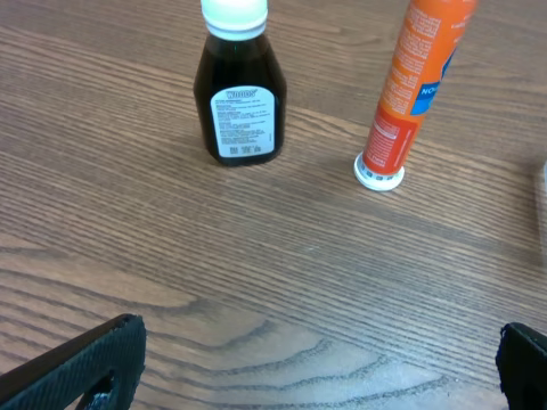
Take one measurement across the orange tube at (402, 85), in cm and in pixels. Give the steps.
Physical size ≈ 2.6 cm
Edges: (386, 78), (433, 98)
Size in the image = √((433 − 386)² + (98 − 78)²) = 51 px
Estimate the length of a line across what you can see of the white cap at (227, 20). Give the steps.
Physical size ≈ 2.7 cm
Edges: (206, 20), (266, 20)
Size in the image = 266 − 206 = 60 px
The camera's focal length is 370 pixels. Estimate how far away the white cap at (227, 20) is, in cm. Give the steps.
Distance from the camera = focal length × physical size ÷ size in the image = 370 × 2.7 ÷ 60 = 16.7 cm
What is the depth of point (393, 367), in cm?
18.7
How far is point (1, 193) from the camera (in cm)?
21.7
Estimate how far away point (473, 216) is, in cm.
24.5
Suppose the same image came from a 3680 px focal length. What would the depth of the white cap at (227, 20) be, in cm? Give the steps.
Distance from the camera = focal length × physical size ÷ size in the image = 3680 × 2.7 ÷ 60 = 165.6 cm
